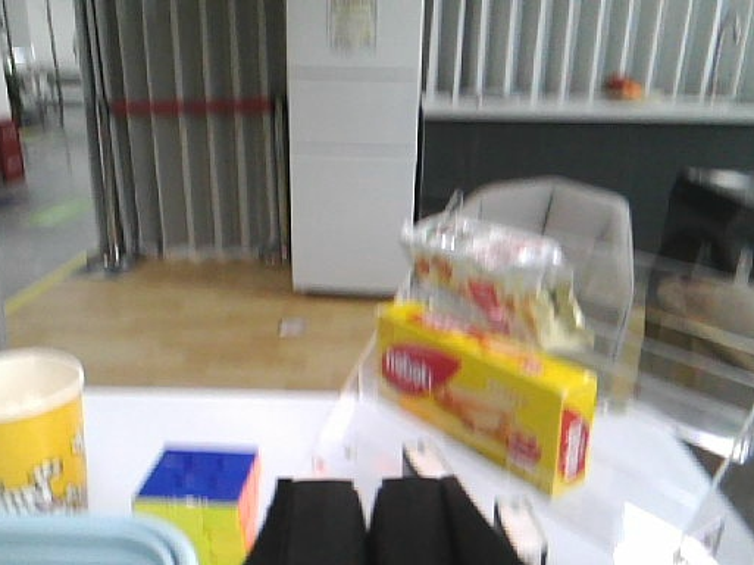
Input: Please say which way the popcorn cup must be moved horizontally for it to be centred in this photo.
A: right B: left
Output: A
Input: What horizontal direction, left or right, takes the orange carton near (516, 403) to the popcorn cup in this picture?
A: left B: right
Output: A
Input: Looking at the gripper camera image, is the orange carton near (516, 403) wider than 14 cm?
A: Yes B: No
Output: B
